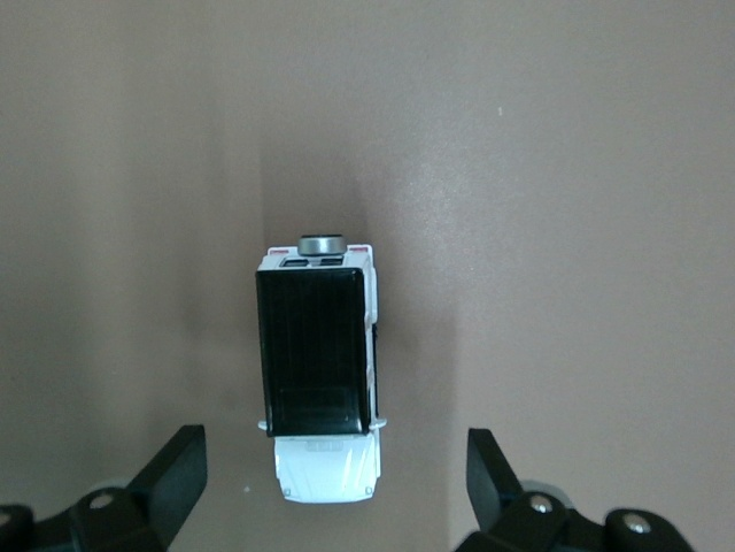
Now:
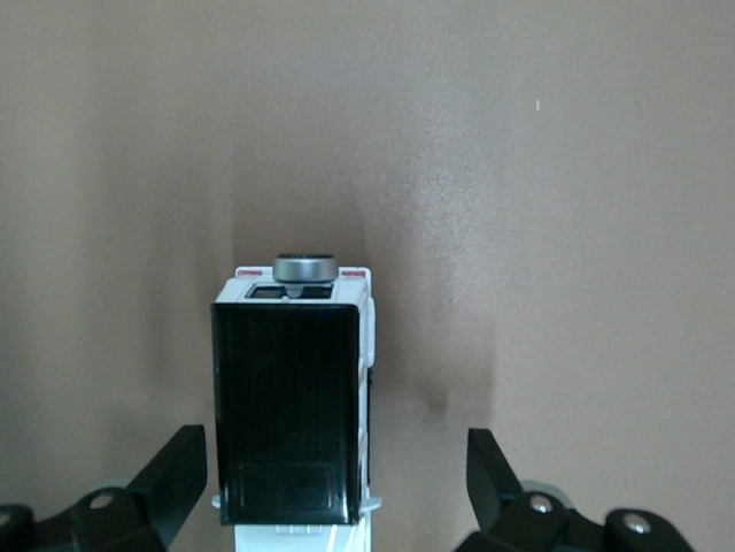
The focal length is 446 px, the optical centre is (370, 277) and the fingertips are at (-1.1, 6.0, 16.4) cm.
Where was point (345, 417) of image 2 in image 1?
[355, 352]
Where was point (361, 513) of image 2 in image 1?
[371, 429]
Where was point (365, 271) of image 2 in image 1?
[368, 247]
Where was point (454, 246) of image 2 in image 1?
[438, 226]
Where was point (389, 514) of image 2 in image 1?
[393, 436]
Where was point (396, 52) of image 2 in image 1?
[386, 74]
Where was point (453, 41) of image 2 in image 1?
[430, 64]
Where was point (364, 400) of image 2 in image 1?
[370, 345]
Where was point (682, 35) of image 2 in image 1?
[614, 50]
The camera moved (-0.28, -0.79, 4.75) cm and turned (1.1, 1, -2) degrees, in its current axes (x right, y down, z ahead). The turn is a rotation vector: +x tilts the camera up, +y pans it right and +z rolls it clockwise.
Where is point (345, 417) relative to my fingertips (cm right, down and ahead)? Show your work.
In image 1: (355, 352)
Lens distortion: small
Corrected for the turn = (355, 352) rotated by (-1.1, -1, 2) degrees = (344, 360)
Parallax in y = 360 - 417 = -57 px
Pixels from centre = 360 - 277 = 83 px
Depth = (focal length * move down - pixels from centre * move ahead) / parallax = (446 * (-0.79) - 83 * 4.75) / (-57) = (-352.34 - 394.25) / (-57) = -746.59 / (-57) = 13.1 cm
Right of the camera = (x - centre x) * depth / focal length = (345 - 370) * 13.1 / 446 = -0.7 cm
Down from the camera = (y - centre y) * depth / focal length = (417 - 277) * 13.1 / 446 = 4.1 cm
From the fingertips = (right, down, depth) - fingertips = (-0.7, 4.1, 13.1) - (-1.1, 6.0, 16.4) = (0.4, -1.9, -3.3) cm
Is that point where the fingertips would close? no
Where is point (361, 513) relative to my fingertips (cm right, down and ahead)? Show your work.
In image 1: (371, 429)
Lens distortion: small
Corrected for the turn = (371, 429) rotated by (-1.1, -1, 2) degrees = (358, 438)
Parallax in y = 438 - 513 = -75 px
Pixels from centre = 438 - 277 = 161 px
Depth = (focal length * move down - pixels from centre * move ahead) / parallax = (446 * (-0.79) - 161 * 4.75) / (-75) = (-352.34 - 764.75) / (-75) = -1117.09 / (-75) = 14.9 cm
Right of the camera = (x - centre x) * depth / focal length = (361 - 370) * 14.9 / 446 = -0.3 cm
Down from the camera = (y - centre y) * depth / focal length = (513 - 277) * 14.9 / 446 = 7.9 cm
From the fingertips = (right, down, depth) - fingertips = (-0.3, 7.9, 14.9) - (-1.1, 6.0, 16.4) = (0.8, 1.9, -1.5) cm
Is that point where the fingertips would close? maybe
